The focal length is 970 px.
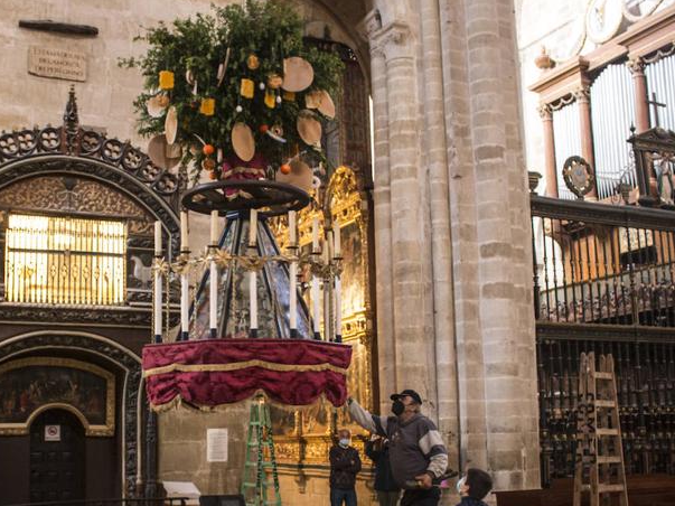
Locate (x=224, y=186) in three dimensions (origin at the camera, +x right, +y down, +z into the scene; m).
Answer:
(-0.74, -0.43, 6.26)

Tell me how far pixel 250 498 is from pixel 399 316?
11.3 ft

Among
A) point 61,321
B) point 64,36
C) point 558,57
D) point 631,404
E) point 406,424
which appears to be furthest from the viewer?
point 558,57

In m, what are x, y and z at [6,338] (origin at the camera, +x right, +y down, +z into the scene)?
(-3.52, 0.91, 10.03)

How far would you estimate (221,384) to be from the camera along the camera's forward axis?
19.0 feet

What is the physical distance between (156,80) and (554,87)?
18120 mm

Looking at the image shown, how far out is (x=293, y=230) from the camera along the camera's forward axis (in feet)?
20.9

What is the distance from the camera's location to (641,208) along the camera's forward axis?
16.3m

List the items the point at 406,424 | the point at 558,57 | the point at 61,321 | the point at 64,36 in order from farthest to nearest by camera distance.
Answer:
the point at 558,57 → the point at 64,36 → the point at 61,321 → the point at 406,424

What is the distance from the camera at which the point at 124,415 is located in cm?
1052

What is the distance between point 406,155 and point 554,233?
5.51 meters

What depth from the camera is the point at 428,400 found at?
535 inches

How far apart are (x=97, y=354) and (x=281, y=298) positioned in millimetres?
4707

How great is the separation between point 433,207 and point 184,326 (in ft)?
27.5

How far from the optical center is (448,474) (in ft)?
25.1

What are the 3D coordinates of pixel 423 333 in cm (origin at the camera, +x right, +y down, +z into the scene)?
(121, 113, 1381)

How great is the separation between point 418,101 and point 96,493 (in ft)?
24.2

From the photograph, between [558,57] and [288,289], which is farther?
[558,57]

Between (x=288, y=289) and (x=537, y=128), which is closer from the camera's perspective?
(x=288, y=289)

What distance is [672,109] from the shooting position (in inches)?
795

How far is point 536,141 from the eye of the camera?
25128 millimetres

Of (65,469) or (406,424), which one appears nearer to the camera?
(406,424)

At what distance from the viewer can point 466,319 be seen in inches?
536
